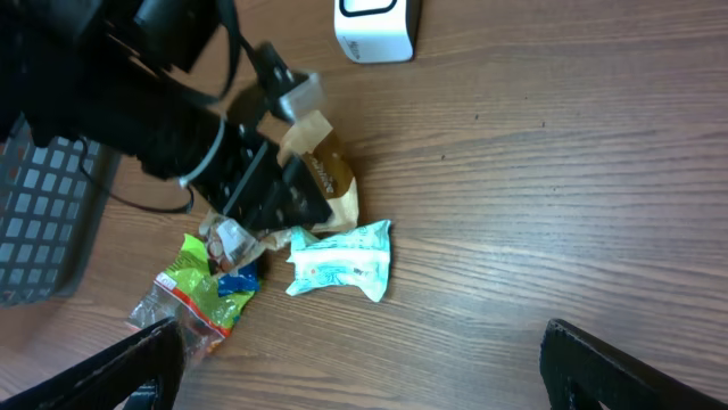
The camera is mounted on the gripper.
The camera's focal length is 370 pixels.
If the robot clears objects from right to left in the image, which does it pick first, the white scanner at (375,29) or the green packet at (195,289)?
the white scanner
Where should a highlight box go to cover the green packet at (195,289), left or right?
left
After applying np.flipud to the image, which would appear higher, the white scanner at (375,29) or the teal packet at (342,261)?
the teal packet
